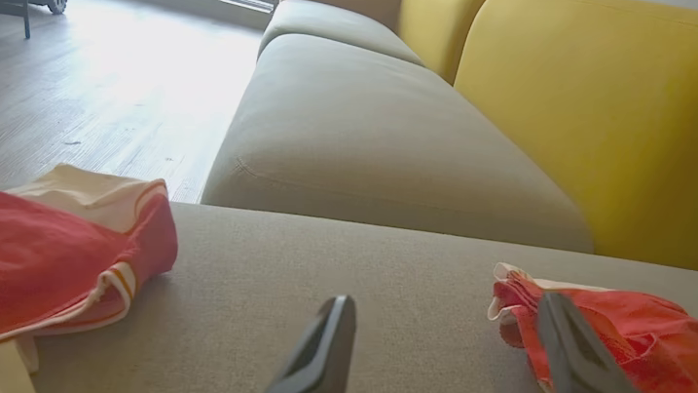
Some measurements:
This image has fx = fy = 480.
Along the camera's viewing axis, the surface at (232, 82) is 84 inches out.
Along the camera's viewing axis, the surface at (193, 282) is 12 inches out.
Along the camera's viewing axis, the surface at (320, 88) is 37 inches out.
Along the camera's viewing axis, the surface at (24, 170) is 47 inches out.
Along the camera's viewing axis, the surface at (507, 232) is 26 inches out.
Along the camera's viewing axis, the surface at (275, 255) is 14 inches out.
